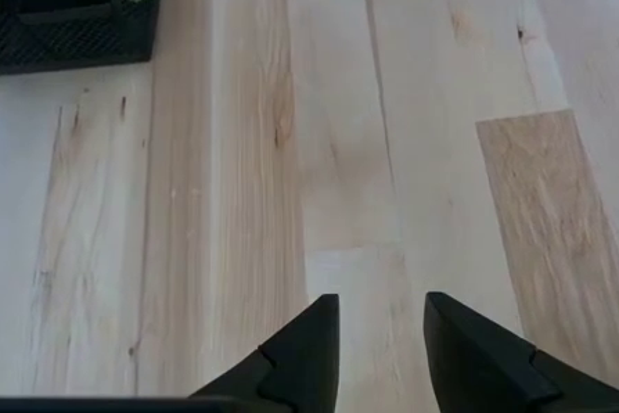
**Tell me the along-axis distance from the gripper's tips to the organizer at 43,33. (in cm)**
15.9 cm

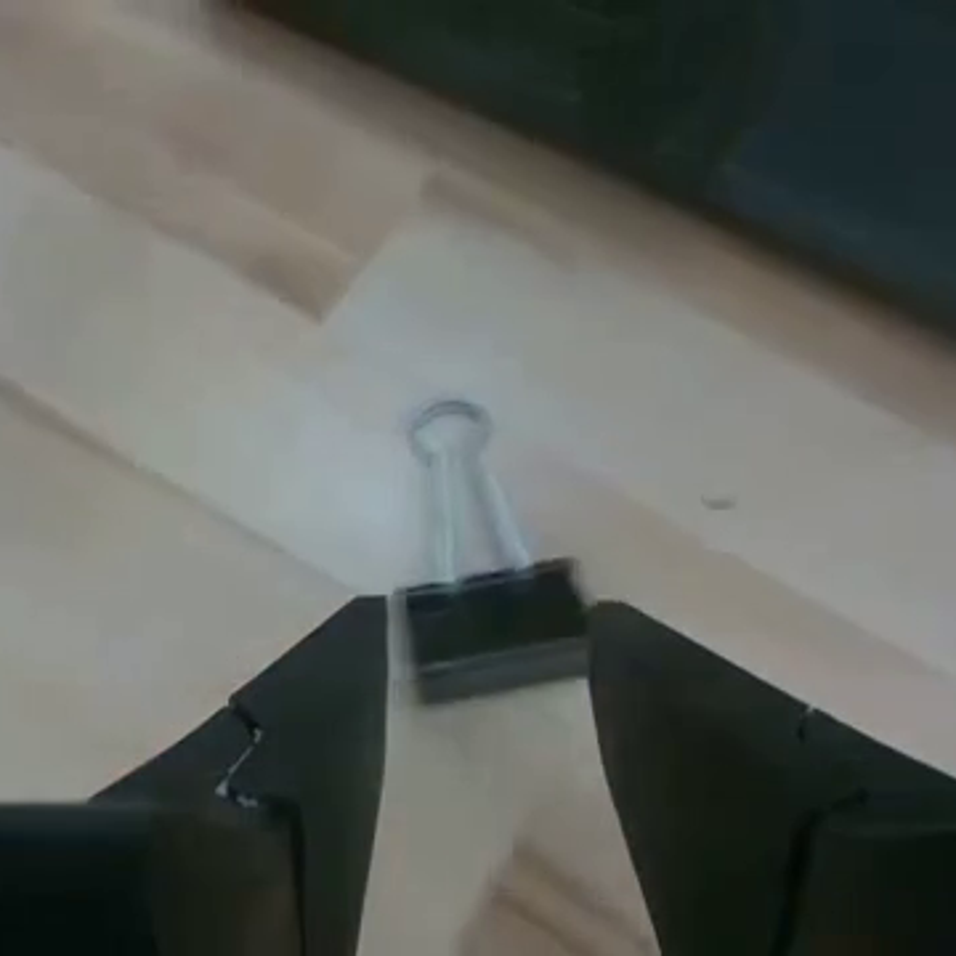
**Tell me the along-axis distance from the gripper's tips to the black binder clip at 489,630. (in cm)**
3.6 cm

